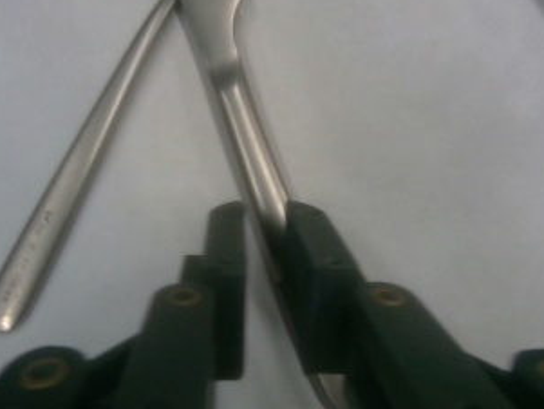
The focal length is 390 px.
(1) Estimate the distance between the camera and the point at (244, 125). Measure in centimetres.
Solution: 12.8 cm
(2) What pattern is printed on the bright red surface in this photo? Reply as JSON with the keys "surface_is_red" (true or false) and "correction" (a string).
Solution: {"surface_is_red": false, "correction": "The surface is a plain whitish grey, with no printed pattern."}
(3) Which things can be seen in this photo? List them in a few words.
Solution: two metal utensils, dark gripper fingers, pale surface
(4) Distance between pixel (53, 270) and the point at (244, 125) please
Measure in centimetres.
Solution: 7.5 cm
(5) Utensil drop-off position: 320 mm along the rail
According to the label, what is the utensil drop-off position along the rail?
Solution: 320 mm
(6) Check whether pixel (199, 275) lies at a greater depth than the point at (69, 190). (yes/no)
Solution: no
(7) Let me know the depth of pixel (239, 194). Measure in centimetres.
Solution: 12.2 cm
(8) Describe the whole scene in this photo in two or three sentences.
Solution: Two shiny metal utensils lie on a plain, pale surface, with their far ends near each other at the top of the view. The dark fingers of a gripper reach in from the bottom, around the middle utensil. The picture is slightly blurry.
